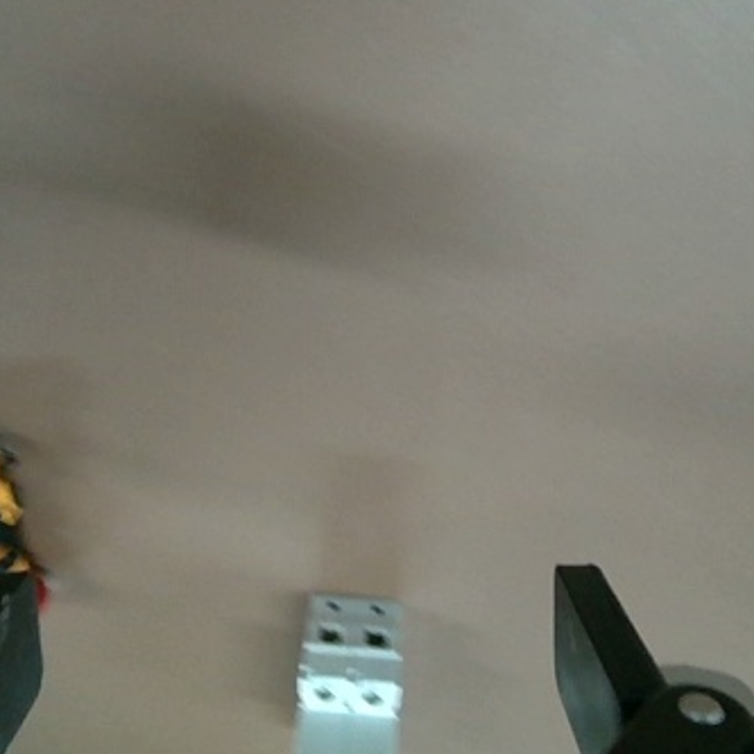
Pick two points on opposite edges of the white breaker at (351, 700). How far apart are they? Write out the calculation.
True size ≈ 3.7 cm
Opposite edges: (297, 697), (399, 704)
Size in the image = √((399 - 297)² + (704 - 697)²) = 102 px
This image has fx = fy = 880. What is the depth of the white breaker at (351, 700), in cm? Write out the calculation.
Depth = focal length · true size / size in the image = 880 · 3.7 / 102 = 31.9 cm
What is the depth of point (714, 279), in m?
0.284
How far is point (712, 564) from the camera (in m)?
0.332
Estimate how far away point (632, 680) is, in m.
0.114
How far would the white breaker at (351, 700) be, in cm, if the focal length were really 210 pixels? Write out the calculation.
Depth = focal length · true size / size in the image = 210 · 3.7 / 102 = 7.6 cm
